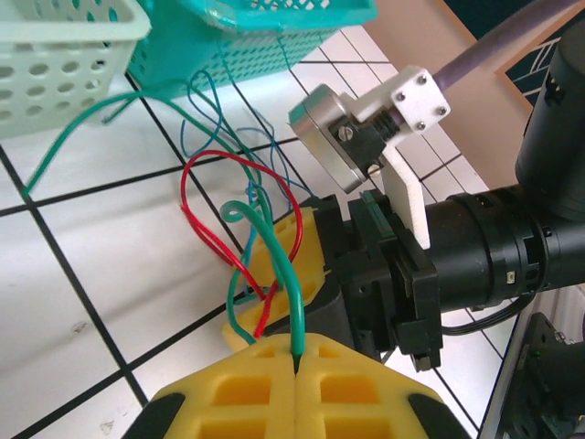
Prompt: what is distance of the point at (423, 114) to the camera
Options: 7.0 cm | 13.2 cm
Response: 13.2 cm

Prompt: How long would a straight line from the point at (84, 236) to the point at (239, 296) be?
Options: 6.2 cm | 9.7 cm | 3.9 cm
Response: 9.7 cm

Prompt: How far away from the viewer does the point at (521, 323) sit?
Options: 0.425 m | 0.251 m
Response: 0.425 m

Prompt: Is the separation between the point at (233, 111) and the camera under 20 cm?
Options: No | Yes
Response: No

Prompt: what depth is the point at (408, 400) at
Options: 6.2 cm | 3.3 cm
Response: 6.2 cm

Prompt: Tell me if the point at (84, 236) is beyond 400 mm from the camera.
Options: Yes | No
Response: No

